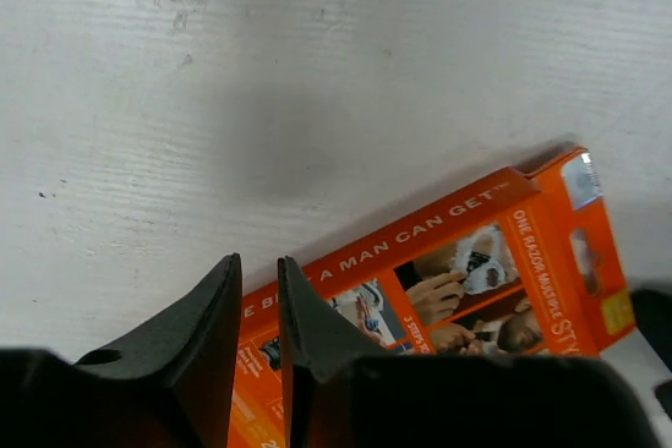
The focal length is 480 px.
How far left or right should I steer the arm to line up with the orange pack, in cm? Right: 9 centimetres.
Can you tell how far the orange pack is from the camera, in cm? Approx. 17 centimetres.
